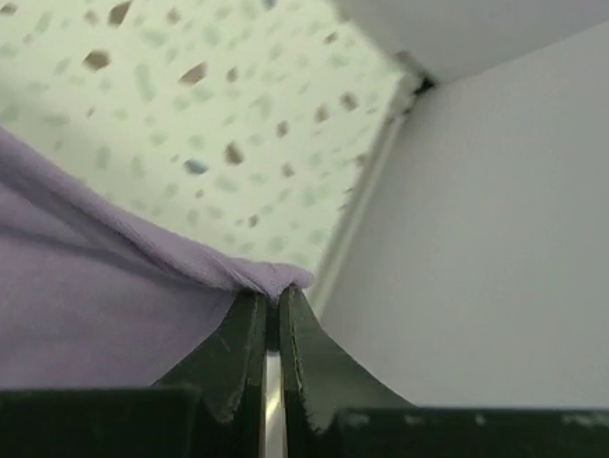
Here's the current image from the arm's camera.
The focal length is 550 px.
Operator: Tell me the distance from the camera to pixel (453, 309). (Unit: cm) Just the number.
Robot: 43.8
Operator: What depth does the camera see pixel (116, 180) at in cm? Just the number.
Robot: 40.7
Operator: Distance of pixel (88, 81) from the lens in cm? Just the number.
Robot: 40.3
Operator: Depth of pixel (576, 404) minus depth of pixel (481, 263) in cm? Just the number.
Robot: -11.8
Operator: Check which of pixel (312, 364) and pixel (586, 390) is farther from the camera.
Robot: pixel (586, 390)
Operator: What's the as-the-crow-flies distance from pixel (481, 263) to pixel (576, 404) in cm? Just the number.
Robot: 14.1
